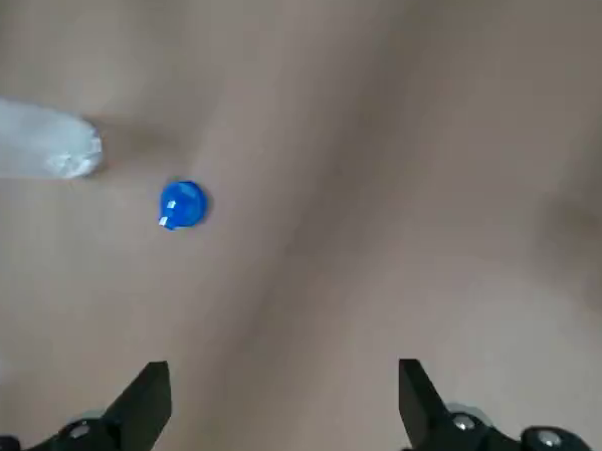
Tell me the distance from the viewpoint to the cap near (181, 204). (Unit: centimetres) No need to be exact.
51 centimetres

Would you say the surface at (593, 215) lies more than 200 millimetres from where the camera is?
yes

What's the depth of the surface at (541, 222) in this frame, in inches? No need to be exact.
18 inches

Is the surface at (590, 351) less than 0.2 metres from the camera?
no

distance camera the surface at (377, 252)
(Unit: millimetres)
498 millimetres

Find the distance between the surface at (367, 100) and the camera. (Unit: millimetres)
479 millimetres

